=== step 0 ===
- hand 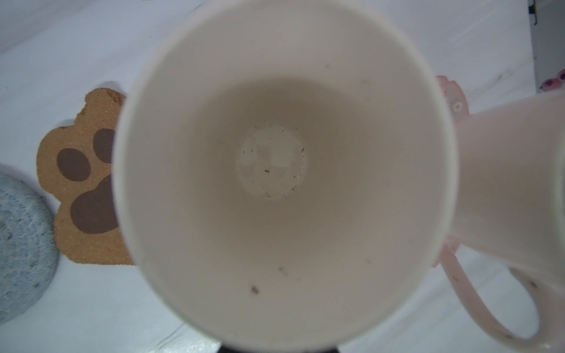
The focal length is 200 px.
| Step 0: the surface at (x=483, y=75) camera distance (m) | 0.180 |
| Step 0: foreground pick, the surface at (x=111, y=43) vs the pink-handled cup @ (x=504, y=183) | pink-handled cup @ (x=504, y=183) |
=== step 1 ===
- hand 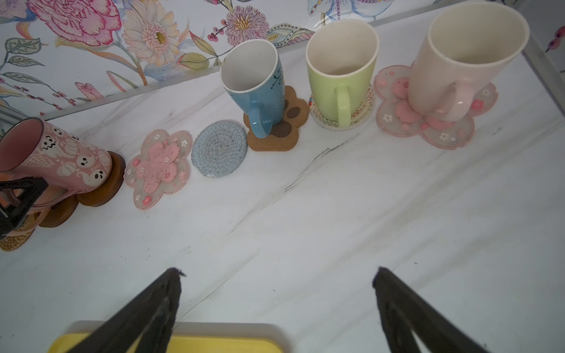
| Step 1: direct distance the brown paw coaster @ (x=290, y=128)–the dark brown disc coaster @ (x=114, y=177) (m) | 0.356 |
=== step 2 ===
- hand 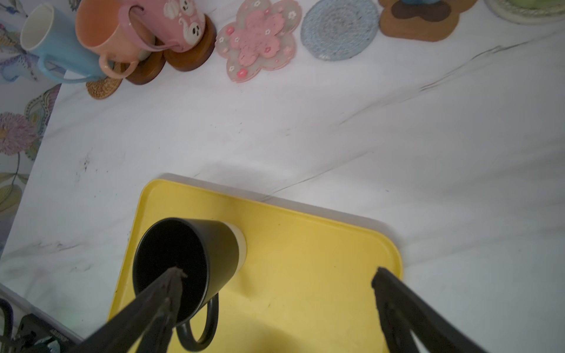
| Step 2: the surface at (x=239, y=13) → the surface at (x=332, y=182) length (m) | 0.323 |
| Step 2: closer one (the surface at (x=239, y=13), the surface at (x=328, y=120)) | surface at (x=328, y=120) |
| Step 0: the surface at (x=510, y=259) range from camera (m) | 0.087 |
